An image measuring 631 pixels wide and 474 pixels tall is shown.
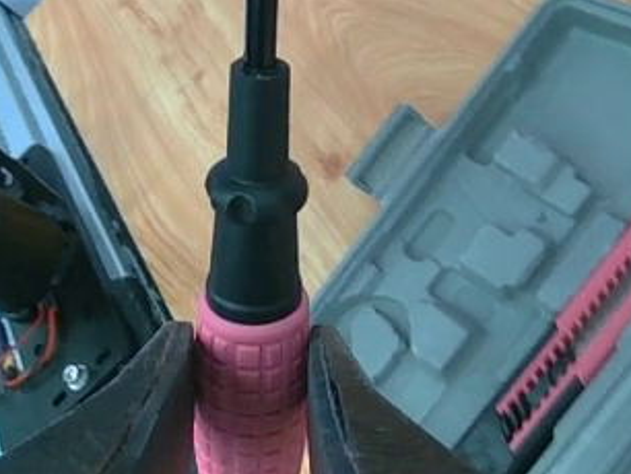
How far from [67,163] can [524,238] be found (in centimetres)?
32.3

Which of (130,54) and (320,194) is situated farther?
(130,54)

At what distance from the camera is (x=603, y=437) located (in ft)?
0.86

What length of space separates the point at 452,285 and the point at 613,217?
0.07m

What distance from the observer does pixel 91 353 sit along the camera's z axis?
1.411ft

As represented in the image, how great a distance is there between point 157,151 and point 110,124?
0.06 meters

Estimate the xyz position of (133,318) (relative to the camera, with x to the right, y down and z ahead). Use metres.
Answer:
(-0.099, 0.044, 0.432)

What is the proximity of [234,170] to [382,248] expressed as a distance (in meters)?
0.23

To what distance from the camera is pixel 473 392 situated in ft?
1.00

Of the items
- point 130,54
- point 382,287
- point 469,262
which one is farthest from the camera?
point 130,54

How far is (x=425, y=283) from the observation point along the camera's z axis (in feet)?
1.10

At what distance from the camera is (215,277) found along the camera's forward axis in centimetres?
12.9

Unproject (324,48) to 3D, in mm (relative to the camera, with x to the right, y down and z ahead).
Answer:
(5, -103, 437)

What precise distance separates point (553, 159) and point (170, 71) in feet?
0.90

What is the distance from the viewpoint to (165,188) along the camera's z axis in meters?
0.46

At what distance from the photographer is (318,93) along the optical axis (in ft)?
1.40

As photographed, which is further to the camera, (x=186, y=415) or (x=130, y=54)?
(x=130, y=54)

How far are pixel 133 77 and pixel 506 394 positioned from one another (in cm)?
34.0

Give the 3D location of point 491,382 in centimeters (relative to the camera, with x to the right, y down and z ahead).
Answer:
(6.6, 5.4, 30.2)

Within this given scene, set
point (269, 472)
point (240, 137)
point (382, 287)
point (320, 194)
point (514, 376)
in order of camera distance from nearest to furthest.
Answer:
1. point (240, 137)
2. point (269, 472)
3. point (514, 376)
4. point (382, 287)
5. point (320, 194)

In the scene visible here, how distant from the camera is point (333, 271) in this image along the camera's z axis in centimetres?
34.6

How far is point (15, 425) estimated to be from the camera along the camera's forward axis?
447mm

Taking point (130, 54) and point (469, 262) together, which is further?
point (130, 54)
